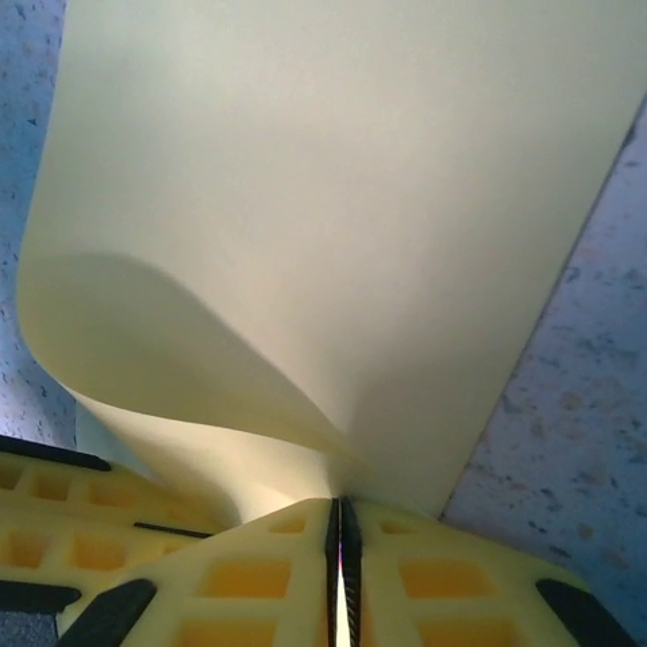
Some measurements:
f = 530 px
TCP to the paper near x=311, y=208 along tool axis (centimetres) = 0.9
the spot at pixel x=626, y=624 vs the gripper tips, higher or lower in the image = lower
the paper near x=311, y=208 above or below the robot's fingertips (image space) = above
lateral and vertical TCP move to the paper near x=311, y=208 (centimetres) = 0.5 to the left and 5.4 up
